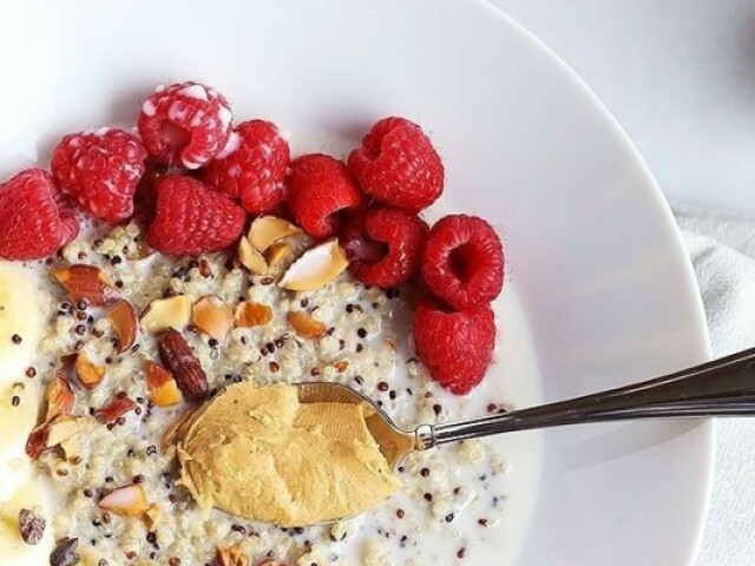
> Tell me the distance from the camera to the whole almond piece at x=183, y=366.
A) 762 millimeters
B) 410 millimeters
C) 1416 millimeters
B
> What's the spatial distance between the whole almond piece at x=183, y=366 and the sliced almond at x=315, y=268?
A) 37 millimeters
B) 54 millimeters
A
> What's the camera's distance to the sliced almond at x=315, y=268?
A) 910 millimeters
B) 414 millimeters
B
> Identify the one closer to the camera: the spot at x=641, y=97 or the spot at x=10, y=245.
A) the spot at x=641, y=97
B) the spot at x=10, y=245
B
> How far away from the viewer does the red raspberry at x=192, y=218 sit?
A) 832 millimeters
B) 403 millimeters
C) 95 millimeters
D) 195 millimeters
B
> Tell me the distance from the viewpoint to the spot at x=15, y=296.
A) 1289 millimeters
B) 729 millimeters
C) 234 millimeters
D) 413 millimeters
D
